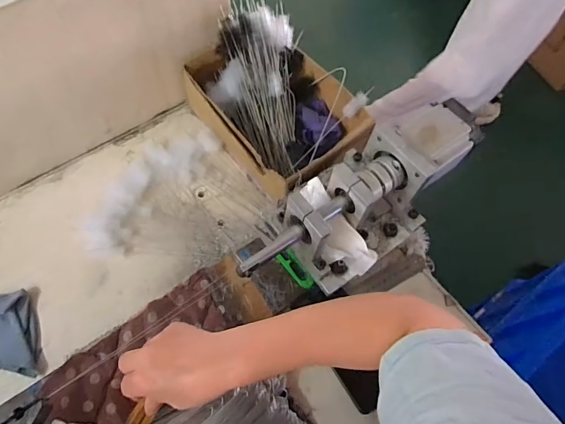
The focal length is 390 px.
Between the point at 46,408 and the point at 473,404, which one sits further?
the point at 46,408

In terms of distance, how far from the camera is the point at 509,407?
0.258 m

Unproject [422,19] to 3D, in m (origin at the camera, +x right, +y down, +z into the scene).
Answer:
(0.667, -0.927, 1.954)

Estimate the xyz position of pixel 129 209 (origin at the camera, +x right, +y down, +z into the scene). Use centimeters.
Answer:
(-24.0, -0.3, 59.7)

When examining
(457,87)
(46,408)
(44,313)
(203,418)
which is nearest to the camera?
(46,408)

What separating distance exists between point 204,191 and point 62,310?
0.275 metres

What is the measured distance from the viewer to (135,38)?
1.858 ft

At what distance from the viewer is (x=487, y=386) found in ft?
0.902

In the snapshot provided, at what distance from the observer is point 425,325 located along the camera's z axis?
37.9 cm

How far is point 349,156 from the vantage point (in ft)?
1.884

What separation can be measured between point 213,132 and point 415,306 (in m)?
0.458

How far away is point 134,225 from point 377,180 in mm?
367

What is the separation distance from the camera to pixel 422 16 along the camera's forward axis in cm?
195.7

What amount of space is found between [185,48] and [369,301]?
1.648 feet

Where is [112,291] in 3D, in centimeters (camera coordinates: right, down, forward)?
(-24.9, 11.7, 55.4)

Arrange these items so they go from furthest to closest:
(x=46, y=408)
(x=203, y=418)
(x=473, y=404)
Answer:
(x=203, y=418)
(x=46, y=408)
(x=473, y=404)

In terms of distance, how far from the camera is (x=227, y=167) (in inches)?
26.26

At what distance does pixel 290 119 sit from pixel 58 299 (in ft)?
1.469

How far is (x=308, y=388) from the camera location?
51.7 centimetres

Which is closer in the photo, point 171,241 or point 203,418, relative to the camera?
point 203,418

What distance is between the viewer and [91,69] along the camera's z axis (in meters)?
0.560

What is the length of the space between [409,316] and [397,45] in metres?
1.975

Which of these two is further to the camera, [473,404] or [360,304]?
[360,304]
